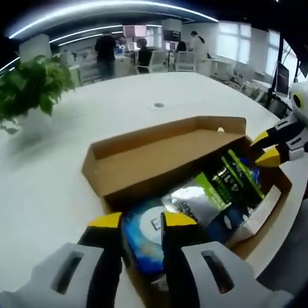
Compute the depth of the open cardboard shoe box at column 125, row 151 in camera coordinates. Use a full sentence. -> The camera sees the open cardboard shoe box at column 125, row 151 at a depth of 30.2cm.
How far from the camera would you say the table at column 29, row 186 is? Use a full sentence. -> The table at column 29, row 186 sits 23.3cm from the camera.
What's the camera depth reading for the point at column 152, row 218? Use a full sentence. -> In camera coordinates, the point at column 152, row 218 has a depth of 18.1cm.
